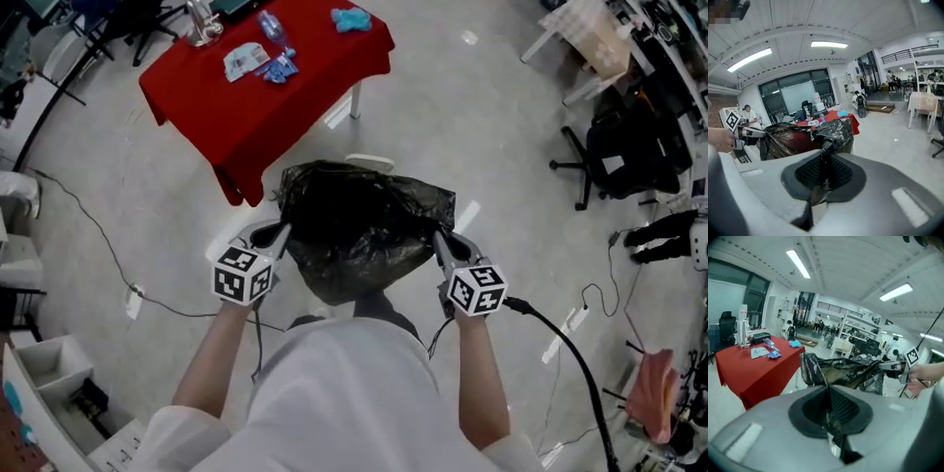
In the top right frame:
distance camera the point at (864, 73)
4.421 m
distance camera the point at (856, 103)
2.656 m
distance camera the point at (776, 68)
2.245 m
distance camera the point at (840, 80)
3.136 m
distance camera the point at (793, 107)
3.243 m
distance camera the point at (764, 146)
0.237 m
